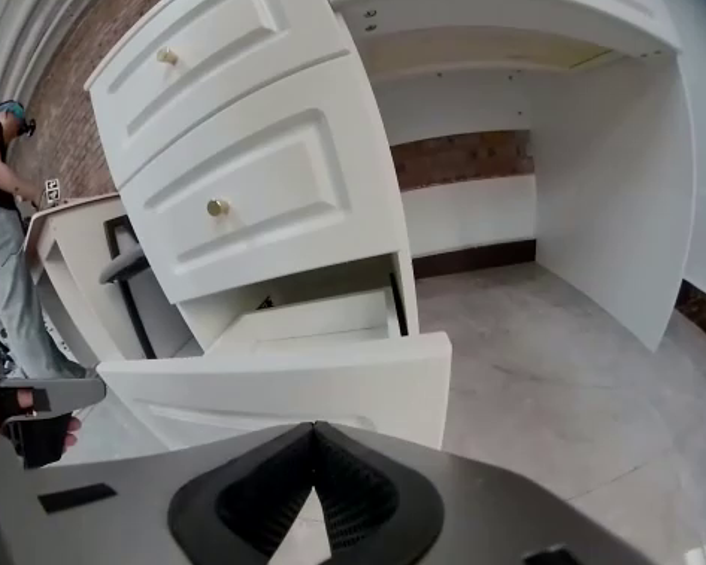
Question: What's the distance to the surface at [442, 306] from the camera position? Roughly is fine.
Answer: 707 millimeters.

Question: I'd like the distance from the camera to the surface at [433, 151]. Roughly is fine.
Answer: 773 millimeters.

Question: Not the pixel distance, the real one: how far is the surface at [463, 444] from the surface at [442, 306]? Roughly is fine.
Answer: 455 millimeters.

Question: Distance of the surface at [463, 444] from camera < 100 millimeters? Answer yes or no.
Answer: No.

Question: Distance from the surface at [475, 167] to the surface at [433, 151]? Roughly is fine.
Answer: 166 millimeters.

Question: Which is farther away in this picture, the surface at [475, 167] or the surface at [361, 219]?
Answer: The surface at [475, 167].

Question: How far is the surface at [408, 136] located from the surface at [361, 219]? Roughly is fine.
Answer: 695 millimeters.

